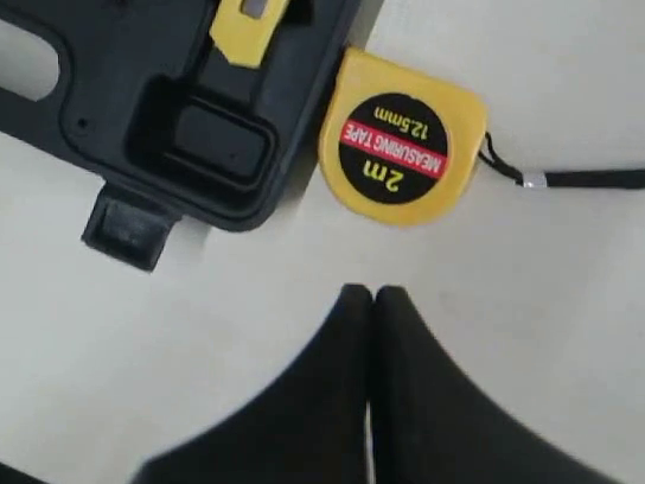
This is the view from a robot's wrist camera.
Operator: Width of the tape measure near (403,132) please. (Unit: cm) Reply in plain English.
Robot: For the tape measure near (403,132), the width is 5.6 cm.
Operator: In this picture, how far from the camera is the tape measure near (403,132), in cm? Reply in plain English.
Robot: Looking through the camera, the tape measure near (403,132) is about 21.2 cm away.
